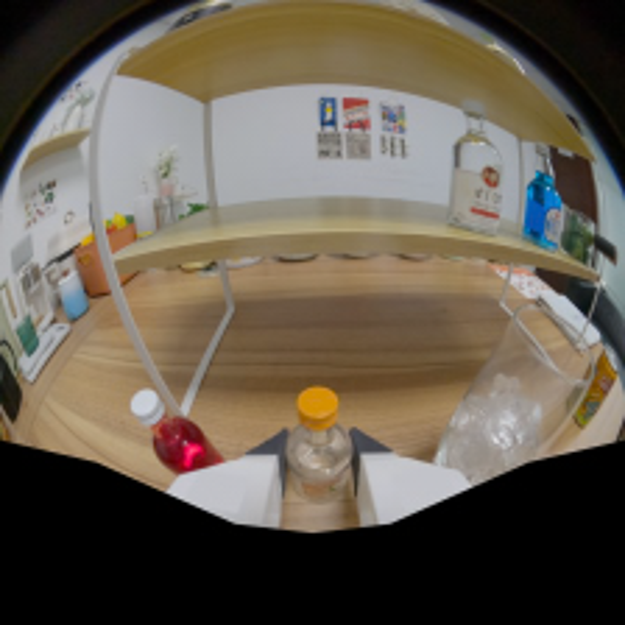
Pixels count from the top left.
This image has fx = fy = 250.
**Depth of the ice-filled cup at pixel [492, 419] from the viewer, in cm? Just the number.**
8.1

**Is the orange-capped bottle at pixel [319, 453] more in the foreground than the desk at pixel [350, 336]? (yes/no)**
Yes

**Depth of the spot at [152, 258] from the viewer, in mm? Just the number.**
112

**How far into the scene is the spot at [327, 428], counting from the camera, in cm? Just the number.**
9.5

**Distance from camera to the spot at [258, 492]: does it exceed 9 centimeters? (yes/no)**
No

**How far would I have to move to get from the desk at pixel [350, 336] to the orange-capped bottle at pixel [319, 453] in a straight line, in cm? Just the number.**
21.1

